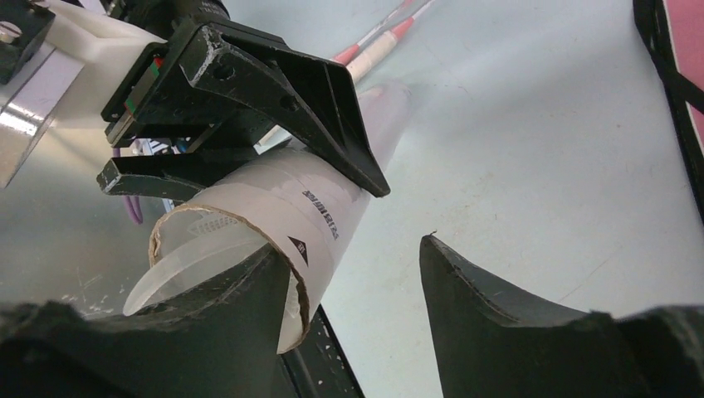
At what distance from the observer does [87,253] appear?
47.6 centimetres

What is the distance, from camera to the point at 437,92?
1.665 ft

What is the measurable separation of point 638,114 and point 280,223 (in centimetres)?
54.6

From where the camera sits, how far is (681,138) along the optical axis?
0.456 m

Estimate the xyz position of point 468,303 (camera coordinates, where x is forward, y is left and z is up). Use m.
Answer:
(0.085, -0.027, -0.025)

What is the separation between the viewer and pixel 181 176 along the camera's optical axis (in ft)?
0.617

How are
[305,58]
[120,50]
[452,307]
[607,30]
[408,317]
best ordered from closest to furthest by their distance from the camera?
[452,307] → [120,50] → [305,58] → [408,317] → [607,30]

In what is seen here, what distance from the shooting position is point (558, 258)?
1.407 feet

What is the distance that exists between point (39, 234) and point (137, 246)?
0.493ft

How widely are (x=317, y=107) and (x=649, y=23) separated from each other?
573 millimetres

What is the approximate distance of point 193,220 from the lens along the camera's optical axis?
13.2 centimetres

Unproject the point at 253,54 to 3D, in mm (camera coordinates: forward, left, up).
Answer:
(149, 43, 61)

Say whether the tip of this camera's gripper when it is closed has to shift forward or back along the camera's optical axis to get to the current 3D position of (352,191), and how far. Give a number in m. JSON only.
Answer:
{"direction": "forward", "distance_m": 0.038}

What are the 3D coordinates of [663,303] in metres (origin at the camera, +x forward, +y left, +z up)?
(0.406, -0.354, -0.119)

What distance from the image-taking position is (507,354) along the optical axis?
63 mm

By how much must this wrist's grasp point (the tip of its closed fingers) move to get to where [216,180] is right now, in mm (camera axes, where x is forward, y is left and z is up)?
(56, 79, 29)

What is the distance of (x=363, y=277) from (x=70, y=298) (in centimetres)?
38.1

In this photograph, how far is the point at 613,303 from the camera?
16.11 inches

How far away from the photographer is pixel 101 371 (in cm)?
4.5

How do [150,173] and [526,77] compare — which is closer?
[150,173]

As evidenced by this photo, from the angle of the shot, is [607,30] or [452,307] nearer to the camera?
[452,307]

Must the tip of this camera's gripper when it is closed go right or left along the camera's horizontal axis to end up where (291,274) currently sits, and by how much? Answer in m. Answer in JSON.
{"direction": "left", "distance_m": 0.024}

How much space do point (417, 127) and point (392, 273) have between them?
20.2 cm

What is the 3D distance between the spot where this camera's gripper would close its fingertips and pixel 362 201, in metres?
0.053

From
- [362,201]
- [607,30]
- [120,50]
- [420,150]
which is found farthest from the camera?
[607,30]

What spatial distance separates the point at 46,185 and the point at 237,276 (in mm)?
588

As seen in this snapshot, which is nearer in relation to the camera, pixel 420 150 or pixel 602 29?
pixel 420 150
